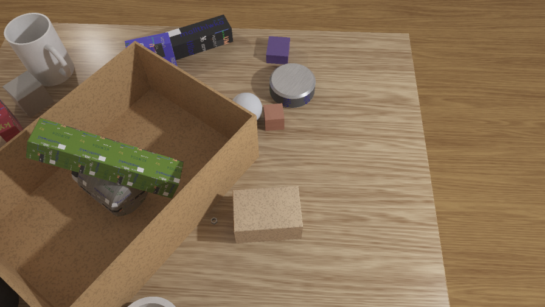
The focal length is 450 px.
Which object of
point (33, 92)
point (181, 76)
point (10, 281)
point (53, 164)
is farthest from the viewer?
point (33, 92)

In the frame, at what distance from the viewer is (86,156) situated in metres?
0.619

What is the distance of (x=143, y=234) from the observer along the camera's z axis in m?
0.582

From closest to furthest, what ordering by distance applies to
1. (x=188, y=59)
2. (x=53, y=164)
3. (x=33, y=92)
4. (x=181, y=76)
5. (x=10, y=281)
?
(x=10, y=281) → (x=53, y=164) → (x=181, y=76) → (x=33, y=92) → (x=188, y=59)

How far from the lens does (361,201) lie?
73.4 centimetres

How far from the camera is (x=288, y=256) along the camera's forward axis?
2.253ft

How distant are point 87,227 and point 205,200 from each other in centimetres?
19.6

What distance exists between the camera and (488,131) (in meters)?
1.667

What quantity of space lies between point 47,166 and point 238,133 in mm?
333

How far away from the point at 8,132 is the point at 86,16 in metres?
1.453

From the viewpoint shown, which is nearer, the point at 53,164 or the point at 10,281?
the point at 10,281

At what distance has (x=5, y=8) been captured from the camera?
6.672 feet

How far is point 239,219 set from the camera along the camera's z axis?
26.23 inches

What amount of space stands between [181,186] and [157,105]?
17.9 centimetres

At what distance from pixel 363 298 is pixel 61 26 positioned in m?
0.804

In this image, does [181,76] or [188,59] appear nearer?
[181,76]

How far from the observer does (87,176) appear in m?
0.681

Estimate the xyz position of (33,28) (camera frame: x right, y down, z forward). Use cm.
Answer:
(-44.4, -23.2, 83.7)

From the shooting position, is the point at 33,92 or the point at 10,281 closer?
the point at 10,281

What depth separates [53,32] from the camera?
0.804 meters

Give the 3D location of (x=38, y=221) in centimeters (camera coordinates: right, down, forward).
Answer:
(-37.2, 10.8, 71.6)

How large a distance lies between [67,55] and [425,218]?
0.712 meters

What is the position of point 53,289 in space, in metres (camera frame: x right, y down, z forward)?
(-0.321, 0.198, 0.661)
